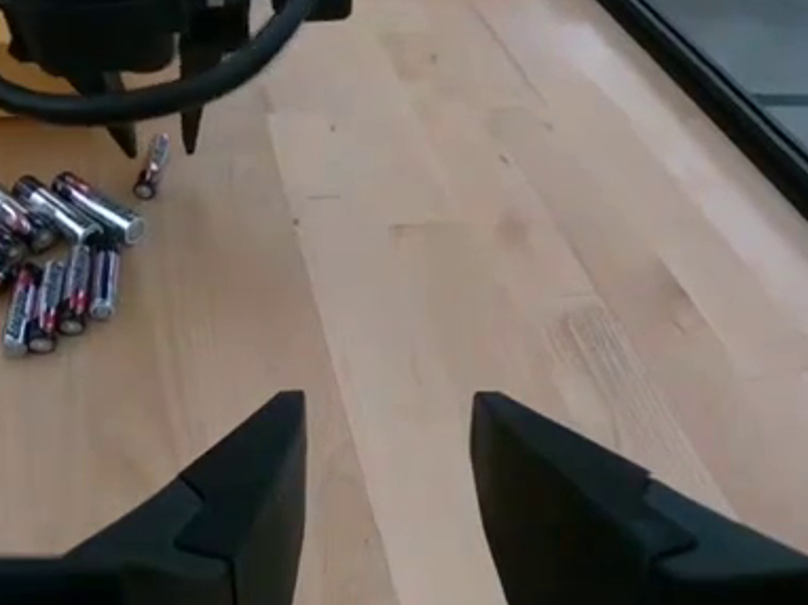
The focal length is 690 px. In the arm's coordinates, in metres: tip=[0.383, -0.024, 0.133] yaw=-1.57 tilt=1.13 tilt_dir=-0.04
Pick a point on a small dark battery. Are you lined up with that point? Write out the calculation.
Small dark battery: pixel (81, 252)
Spot straight below the gripper: below the picture
Offset right in the picture ≈ -0.107 m
Offset up in the picture ≈ 0.158 m
Picture right, in the arm's axes = (cos(yaw), sin(yaw)) = (cos(-1.57), sin(-1.57)) = (0.001, -1.000)
Picture up, in the arm's axes = (-sin(yaw), cos(yaw)) = (1.000, 0.001)
Move = offset right · picture right + offset up · picture up = -0.107 · (0.001, -1.000) + 0.158 · (1.000, 0.001) = (0.158, 0.107) m
Target = tip + move = (0.383, -0.024) + (0.158, 0.107) = (0.541, 0.083) m
Distance to move = √(0.158² + 0.107²) = 0.191 m
Lined up (within 0.02 m)? 0.191 ≥ 0.02, so no
